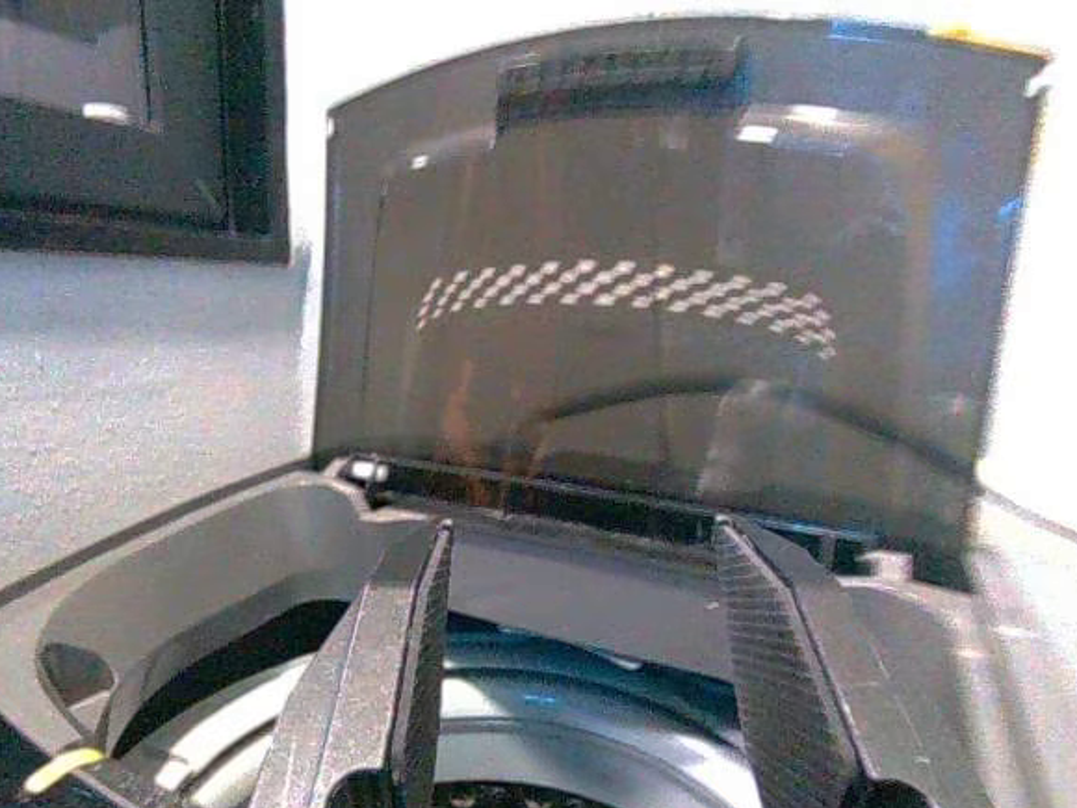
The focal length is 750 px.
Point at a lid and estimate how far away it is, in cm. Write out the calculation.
Location: (674, 259)
Endpoints: (329, 205), (1002, 299)
Apparent size = √((1002 − 329)² + (299 − 205)²) = 680 px
Physical size ≈ 41.4 cm
Depth = focal length × physical size ÷ apparent size = 750 × 41.4 ÷ 680 = 45.7 cm
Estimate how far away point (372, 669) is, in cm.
7.7
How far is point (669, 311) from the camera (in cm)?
43.2
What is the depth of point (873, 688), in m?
0.07
